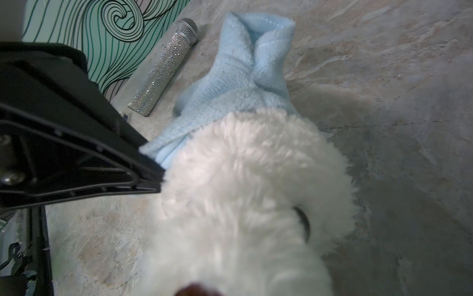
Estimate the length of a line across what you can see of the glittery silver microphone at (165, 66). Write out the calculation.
Physical size ≈ 22.3 cm
Edge pixels: (138, 112), (193, 21)
Apparent size = √((193 - 138)² + (112 - 21)²) = 106 px
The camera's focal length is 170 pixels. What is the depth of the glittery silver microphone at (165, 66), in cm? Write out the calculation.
Distance from the camera = focal length · physical size / apparent size = 170 · 22.3 / 106 = 35.8 cm
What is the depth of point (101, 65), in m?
0.475
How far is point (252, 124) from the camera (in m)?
0.069
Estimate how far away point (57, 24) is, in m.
0.397
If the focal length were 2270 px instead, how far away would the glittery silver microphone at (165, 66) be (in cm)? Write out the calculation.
Distance from the camera = focal length · physical size / apparent size = 2270 · 22.3 / 106 = 477.6 cm
